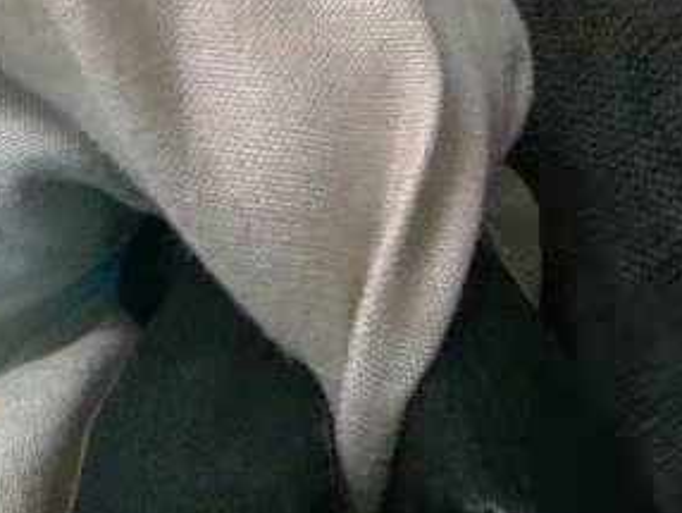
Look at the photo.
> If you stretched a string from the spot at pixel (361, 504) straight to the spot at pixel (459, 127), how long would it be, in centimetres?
About 2.6cm.
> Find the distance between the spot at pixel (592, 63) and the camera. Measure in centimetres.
About 9.3cm.
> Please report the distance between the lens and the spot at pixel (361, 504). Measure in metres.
About 0.066m.
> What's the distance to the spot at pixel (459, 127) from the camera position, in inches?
About 2.7in.
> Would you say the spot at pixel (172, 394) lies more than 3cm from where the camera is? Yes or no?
Yes.
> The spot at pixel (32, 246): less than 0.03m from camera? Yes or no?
No.
